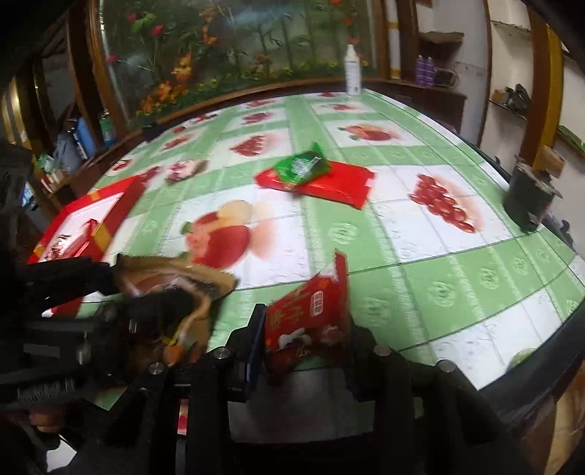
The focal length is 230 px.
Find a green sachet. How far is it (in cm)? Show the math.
Location: (303, 164)
Opposite edges: (279, 179), (324, 155)
Size in pixels = √((324 - 279)² + (179 - 155)²) = 51 px
Actual size ≈ 4.6 cm
Distance from the camera = focal length × actual size / size in pixels = 230 × 4.6 / 51 = 20.7 cm
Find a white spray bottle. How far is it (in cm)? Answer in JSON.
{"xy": [352, 75], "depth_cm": 49.7}
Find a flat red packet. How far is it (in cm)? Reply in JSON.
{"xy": [340, 186], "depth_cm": 19.2}
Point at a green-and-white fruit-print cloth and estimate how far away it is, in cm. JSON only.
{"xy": [456, 278], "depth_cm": 13.0}
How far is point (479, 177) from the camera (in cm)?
21.0
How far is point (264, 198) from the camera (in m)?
0.21
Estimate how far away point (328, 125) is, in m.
0.35
